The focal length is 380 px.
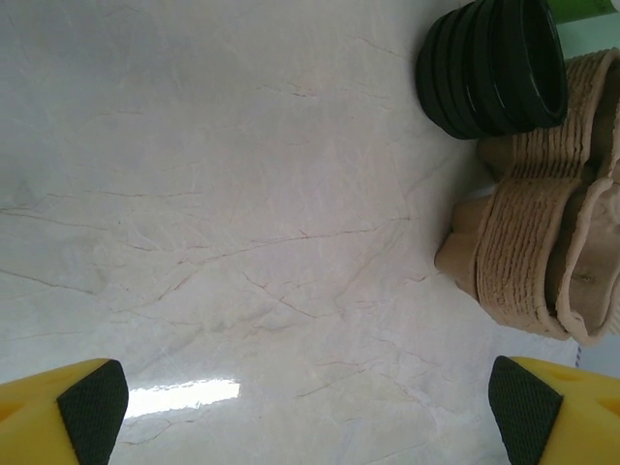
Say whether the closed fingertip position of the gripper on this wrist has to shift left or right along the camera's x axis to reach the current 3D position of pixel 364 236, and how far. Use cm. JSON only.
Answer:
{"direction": "right", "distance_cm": 3.9}

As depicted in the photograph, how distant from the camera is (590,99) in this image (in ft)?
0.83

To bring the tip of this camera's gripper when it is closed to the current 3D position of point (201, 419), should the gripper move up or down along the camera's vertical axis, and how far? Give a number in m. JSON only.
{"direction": "down", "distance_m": 0.060}

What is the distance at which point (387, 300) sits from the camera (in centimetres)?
27.7

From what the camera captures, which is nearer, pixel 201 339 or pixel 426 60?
pixel 201 339

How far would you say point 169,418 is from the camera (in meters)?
0.18

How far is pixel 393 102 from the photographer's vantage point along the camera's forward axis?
10.17 inches

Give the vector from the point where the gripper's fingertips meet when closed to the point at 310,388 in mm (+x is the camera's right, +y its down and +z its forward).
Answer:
(3, 62, 146)

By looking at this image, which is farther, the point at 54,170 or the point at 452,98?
the point at 452,98

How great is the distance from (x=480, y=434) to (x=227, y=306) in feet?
1.15

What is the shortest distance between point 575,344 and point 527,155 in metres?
0.45

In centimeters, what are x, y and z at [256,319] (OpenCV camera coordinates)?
(-2.6, 4.7, 20.8)

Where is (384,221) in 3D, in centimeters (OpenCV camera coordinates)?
(5.5, -0.9, 26.5)

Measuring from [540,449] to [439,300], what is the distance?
0.838ft

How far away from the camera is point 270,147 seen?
20.2cm

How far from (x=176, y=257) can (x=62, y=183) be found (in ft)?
0.18

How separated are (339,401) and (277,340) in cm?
7.5

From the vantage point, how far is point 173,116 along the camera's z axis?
16.9cm

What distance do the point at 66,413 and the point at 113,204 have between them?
0.10m

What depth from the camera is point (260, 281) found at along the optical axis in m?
0.21

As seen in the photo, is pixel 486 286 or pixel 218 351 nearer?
pixel 218 351

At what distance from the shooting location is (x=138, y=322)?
0.17 m

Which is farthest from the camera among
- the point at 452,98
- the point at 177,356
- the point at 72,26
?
the point at 452,98

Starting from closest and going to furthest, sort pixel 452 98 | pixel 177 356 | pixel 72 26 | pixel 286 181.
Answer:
pixel 72 26 → pixel 177 356 → pixel 286 181 → pixel 452 98

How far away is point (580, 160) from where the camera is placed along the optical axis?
0.26 meters

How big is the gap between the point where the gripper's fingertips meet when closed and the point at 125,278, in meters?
0.11

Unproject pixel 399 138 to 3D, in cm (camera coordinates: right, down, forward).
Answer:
(6.7, -6.7, 26.6)
